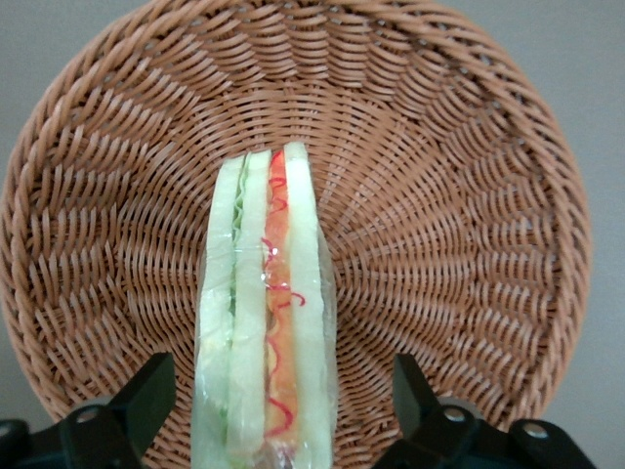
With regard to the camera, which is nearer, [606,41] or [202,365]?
[202,365]

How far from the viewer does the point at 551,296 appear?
19.2cm

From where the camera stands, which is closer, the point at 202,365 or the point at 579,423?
the point at 202,365

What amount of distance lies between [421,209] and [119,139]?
17.1cm

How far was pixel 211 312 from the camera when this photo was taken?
14.6 centimetres

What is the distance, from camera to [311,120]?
0.706ft

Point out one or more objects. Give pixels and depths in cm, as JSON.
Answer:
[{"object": "sandwich", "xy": [264, 312], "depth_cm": 14.4}]

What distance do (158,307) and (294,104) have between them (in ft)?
0.484

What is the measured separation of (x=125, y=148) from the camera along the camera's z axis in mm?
205

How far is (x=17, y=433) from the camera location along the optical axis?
9.8cm

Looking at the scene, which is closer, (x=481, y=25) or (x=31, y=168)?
(x=31, y=168)

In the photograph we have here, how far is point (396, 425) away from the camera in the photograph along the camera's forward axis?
23.9cm

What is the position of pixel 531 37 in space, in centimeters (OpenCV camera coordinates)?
(12.7, -11.9, 22.1)

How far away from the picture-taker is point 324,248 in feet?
0.587

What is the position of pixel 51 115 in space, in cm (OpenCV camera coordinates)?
(-12.1, -5.7, 17.2)

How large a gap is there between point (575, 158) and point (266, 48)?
0.649 feet

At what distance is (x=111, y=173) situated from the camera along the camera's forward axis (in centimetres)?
21.0

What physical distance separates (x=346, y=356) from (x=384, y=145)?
132 mm
